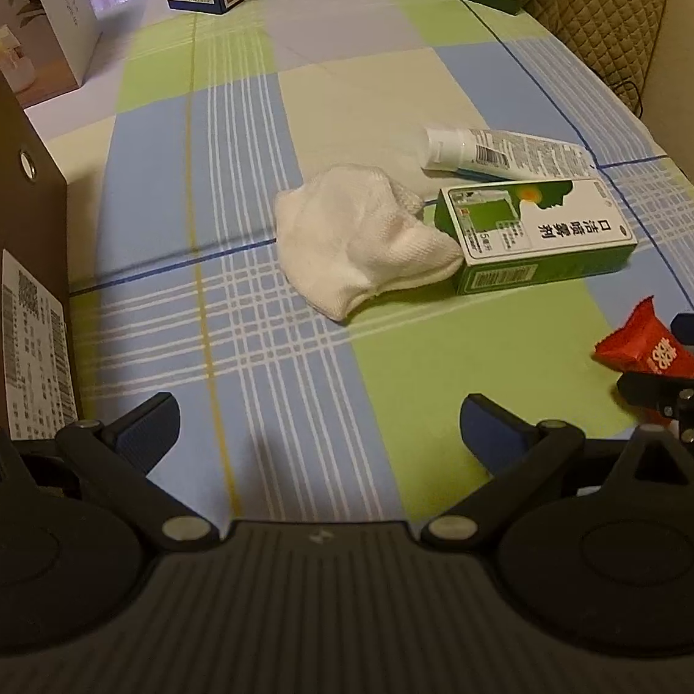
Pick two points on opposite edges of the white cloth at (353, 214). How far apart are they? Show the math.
True span ≈ 6.8 cm
Edges: (334, 166), (384, 291)
Span in the image = √((384 − 334)² + (291 − 166)²) = 135 px
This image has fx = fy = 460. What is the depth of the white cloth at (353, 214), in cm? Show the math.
Distance from the camera = focal length × true span ÷ span in the image = 460 × 6.8 ÷ 135 = 23.2 cm
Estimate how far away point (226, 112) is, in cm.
32.3
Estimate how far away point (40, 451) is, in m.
0.08
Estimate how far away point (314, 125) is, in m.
0.31
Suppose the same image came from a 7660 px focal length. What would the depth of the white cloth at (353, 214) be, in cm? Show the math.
Distance from the camera = focal length × true span ÷ span in the image = 7660 × 6.8 ÷ 135 = 385.8 cm
